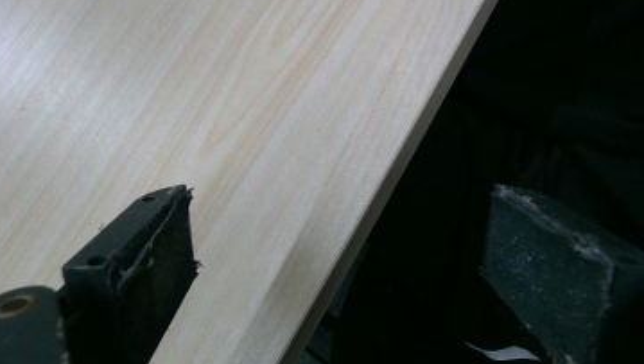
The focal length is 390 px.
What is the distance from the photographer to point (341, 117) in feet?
0.44

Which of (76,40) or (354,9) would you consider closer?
(354,9)

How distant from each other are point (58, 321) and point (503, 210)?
0.09 meters

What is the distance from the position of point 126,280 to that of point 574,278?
0.250ft

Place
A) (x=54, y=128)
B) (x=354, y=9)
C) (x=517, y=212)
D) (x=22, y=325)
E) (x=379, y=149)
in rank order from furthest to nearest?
(x=54, y=128) → (x=354, y=9) → (x=379, y=149) → (x=517, y=212) → (x=22, y=325)

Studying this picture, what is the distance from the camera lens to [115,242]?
0.07 meters

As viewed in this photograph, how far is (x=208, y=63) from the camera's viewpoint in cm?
16.1

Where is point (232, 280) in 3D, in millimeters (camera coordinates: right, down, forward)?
(-30, 32, 127)

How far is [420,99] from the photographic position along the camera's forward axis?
0.419 feet

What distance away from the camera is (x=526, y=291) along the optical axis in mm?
81

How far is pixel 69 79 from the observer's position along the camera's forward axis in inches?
7.38

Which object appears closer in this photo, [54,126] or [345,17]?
[345,17]

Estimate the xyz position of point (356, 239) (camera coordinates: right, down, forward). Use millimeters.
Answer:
(10, 18, 122)

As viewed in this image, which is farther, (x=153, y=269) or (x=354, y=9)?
(x=354, y=9)

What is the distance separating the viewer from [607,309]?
0.06 m

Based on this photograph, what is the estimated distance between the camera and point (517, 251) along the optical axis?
0.08 meters

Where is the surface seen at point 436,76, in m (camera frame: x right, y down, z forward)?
(0.037, -0.035, 0.128)

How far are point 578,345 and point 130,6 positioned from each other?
0.724ft

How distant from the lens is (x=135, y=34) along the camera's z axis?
0.600 feet

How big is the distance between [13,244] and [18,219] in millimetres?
11

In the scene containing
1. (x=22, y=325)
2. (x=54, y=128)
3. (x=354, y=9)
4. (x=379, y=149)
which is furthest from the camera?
(x=54, y=128)

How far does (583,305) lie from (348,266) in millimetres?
68
